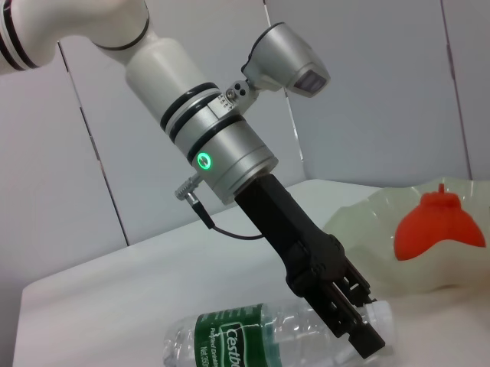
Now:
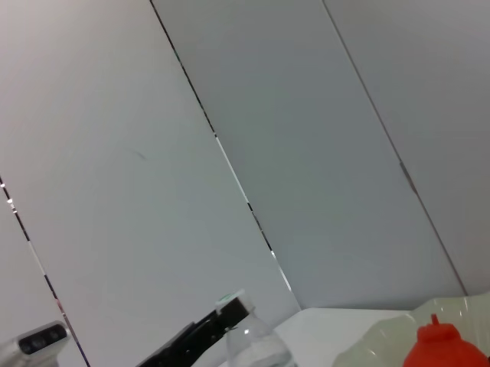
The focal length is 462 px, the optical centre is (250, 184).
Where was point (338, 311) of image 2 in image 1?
[343, 185]
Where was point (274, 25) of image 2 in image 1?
out of view
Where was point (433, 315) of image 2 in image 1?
[441, 184]
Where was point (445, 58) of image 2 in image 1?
out of view
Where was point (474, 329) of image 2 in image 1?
[472, 209]
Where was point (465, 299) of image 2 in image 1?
[472, 182]
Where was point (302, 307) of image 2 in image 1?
[307, 178]
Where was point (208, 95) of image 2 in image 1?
out of view
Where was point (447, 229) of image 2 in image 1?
[473, 120]
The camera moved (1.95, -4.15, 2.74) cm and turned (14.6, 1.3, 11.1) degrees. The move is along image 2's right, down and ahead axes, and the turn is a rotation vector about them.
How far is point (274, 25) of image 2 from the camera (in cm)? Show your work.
Same point in image 1: out of view, so can't triangulate
Depth by eye ≈ 75.4 cm
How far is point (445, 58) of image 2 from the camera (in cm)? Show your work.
Same point in image 1: out of view, so can't triangulate
Depth by eye ≈ 54.7 cm
